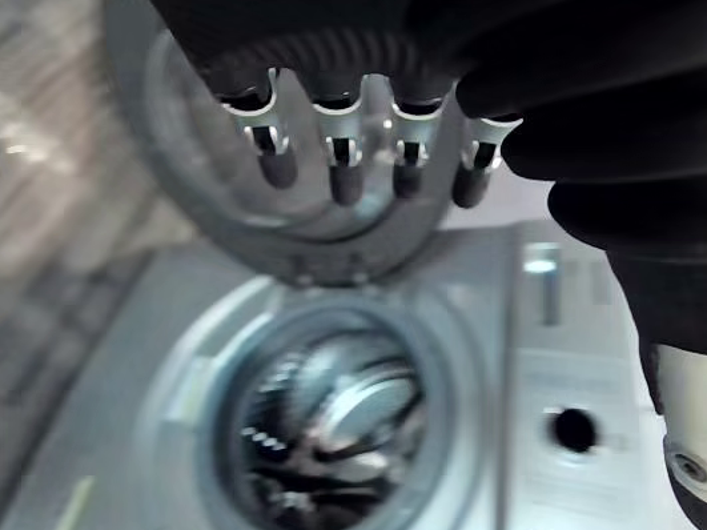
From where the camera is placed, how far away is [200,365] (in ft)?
1.827

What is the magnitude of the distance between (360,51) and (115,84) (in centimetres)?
55.7

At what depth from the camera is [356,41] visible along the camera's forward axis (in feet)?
0.216

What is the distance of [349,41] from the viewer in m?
0.066

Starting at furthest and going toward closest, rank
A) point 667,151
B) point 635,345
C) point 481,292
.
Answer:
point 481,292
point 635,345
point 667,151

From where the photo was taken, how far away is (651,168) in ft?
0.167

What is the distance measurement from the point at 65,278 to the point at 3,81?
0.284 m

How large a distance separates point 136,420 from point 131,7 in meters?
0.481

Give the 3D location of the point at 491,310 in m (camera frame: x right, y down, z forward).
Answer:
(0.152, 0.051, 0.433)

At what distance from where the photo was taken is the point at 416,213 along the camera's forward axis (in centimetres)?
47.1

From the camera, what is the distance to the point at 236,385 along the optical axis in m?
0.531

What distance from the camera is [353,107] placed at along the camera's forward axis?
0.119 metres

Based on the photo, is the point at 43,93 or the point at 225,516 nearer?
the point at 225,516

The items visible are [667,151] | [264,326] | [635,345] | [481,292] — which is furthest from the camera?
[264,326]

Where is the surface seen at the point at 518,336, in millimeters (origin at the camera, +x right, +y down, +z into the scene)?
(171, 74, 404)

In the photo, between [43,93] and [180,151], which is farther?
[43,93]

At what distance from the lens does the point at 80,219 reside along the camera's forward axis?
0.683 meters

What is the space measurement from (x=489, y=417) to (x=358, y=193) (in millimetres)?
288

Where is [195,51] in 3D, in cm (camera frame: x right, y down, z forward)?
(-2.9, -3.8, 7.8)

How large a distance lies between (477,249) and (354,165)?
1.241ft

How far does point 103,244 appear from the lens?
0.711 m

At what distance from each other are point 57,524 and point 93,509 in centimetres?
5.3

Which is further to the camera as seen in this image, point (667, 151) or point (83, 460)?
point (83, 460)
